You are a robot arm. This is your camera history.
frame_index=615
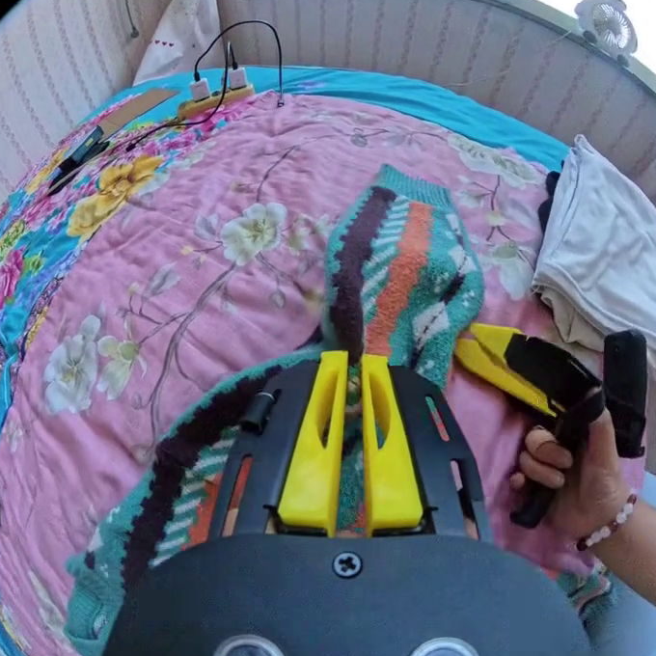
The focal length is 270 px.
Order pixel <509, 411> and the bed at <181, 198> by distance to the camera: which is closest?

pixel <509, 411>

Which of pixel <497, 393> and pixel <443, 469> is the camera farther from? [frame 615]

pixel <497, 393>

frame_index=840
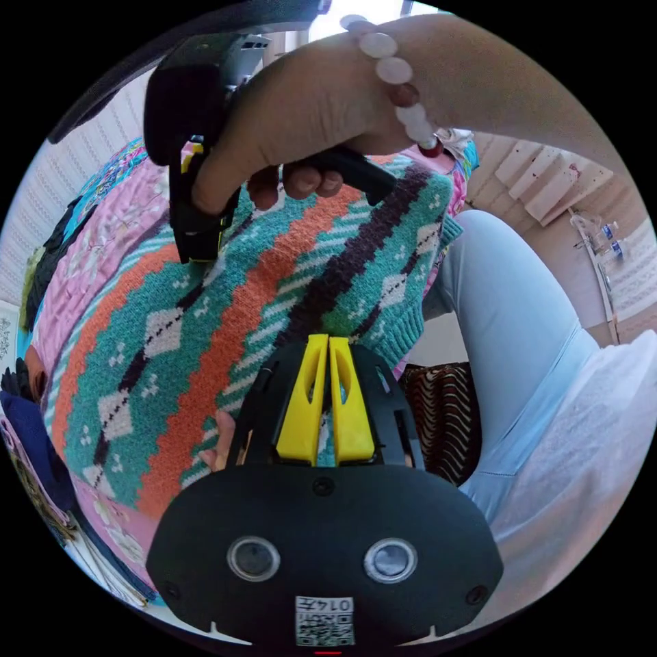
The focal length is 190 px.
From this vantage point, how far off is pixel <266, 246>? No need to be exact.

about 160 millimetres

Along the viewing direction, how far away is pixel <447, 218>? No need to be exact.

about 212 millimetres

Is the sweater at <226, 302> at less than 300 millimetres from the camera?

yes

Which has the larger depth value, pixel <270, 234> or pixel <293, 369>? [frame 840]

pixel <270, 234>

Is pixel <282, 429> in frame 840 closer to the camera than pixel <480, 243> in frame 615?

yes

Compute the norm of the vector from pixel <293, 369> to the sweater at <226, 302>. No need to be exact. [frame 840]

about 102 millimetres

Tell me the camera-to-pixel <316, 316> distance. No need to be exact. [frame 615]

about 253 millimetres

